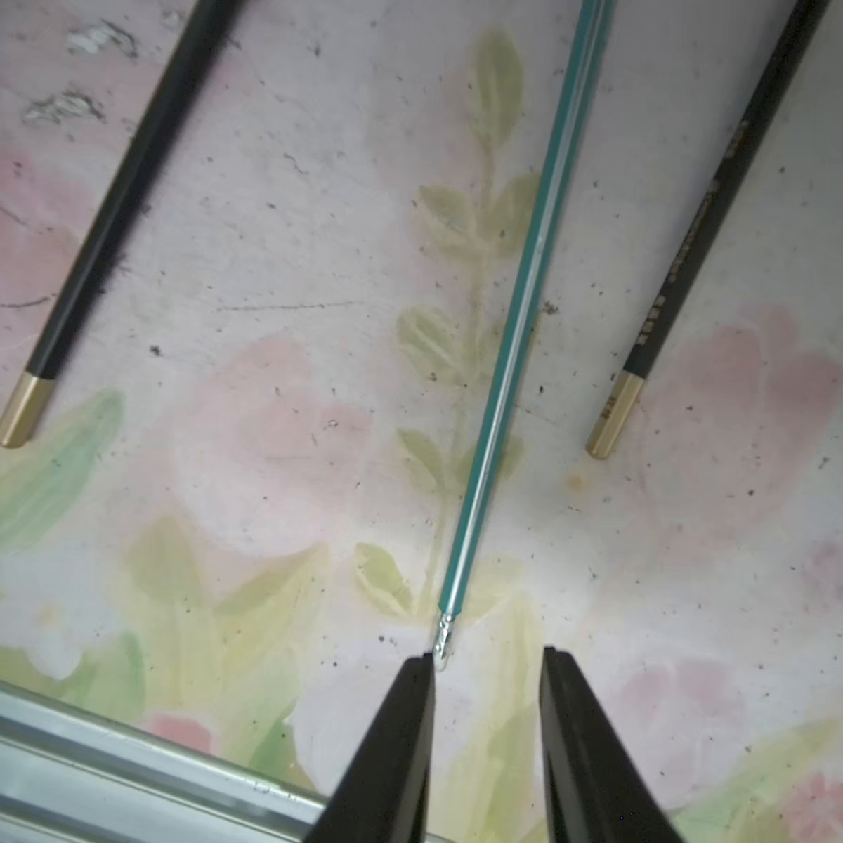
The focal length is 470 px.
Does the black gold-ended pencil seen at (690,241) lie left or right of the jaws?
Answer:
Right.
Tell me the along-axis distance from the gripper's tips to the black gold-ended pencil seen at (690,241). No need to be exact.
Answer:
About 7 cm.
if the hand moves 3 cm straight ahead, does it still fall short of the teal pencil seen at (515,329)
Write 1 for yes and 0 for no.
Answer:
1
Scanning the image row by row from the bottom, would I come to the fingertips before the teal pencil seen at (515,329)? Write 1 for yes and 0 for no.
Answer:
1.
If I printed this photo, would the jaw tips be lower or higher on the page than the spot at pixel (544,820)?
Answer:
Higher.
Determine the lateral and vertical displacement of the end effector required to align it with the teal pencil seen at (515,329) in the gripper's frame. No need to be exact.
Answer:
Right by 1 cm, then up by 5 cm.
